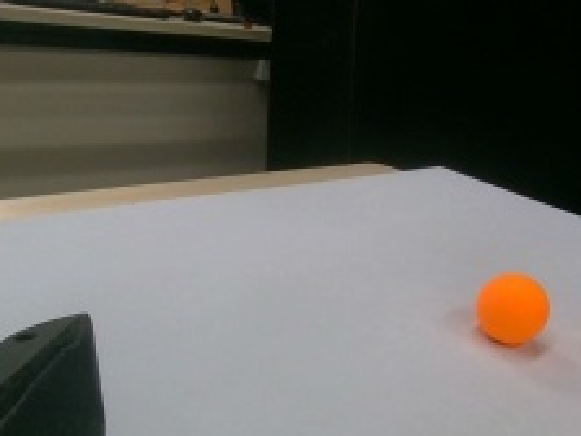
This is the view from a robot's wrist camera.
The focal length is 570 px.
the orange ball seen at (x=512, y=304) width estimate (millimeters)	37
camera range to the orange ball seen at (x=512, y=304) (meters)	0.306
